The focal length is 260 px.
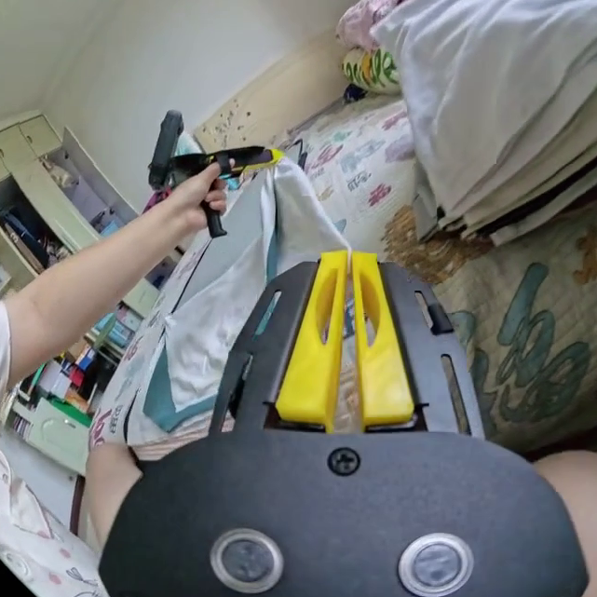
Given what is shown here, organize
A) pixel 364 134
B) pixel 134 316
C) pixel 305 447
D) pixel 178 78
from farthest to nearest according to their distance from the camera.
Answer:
pixel 134 316
pixel 178 78
pixel 364 134
pixel 305 447

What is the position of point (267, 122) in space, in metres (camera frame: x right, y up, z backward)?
(-0.428, 1.973, -2.595)

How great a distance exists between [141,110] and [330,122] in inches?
102.95

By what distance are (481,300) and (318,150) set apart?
133.3 cm

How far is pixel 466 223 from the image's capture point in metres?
0.246

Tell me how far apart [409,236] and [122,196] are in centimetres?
429.6

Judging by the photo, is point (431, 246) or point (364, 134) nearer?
point (431, 246)

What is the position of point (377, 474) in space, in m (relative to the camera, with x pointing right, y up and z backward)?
(0.014, -0.036, -0.046)

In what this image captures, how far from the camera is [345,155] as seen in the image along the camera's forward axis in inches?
36.07

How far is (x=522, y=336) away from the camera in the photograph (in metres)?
0.213

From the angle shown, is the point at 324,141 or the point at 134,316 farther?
the point at 134,316

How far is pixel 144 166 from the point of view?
3.030 metres

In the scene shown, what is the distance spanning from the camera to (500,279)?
249 millimetres

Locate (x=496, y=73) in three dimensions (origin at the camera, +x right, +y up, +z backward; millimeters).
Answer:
(159, 188, -123)

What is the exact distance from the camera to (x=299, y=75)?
7.227 feet

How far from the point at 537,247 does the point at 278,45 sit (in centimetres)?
322.5

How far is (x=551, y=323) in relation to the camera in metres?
0.193

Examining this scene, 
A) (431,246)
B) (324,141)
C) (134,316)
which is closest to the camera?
(431,246)

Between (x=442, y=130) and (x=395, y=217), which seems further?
(x=395, y=217)

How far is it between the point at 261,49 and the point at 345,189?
279.1cm

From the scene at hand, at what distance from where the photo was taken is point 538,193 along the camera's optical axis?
0.166 m

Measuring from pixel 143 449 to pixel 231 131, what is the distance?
3195mm

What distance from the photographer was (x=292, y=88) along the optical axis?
230.2cm
